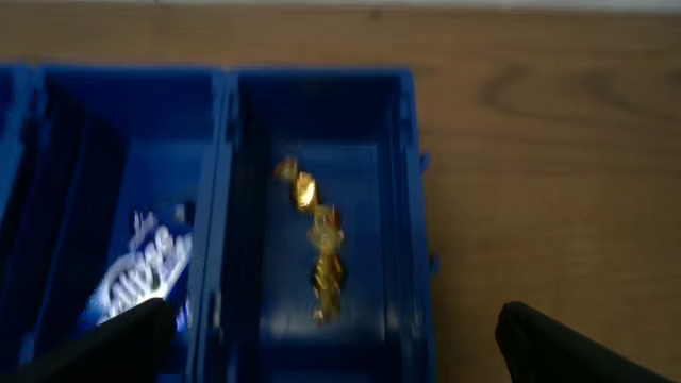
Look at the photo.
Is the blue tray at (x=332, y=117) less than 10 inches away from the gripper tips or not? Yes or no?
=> yes
